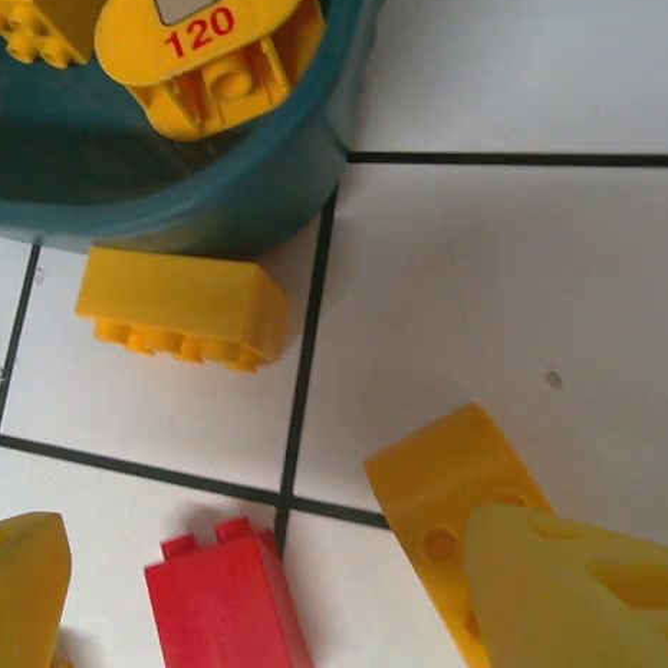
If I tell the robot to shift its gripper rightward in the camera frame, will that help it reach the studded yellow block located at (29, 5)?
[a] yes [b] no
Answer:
b
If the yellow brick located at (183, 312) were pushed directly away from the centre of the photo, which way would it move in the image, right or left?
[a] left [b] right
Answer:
a
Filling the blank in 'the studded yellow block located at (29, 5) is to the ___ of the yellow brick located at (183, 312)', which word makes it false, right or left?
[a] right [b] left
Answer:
a
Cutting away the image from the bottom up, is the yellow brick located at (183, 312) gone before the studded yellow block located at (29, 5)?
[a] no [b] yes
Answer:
b
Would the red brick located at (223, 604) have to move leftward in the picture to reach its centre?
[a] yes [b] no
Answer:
b
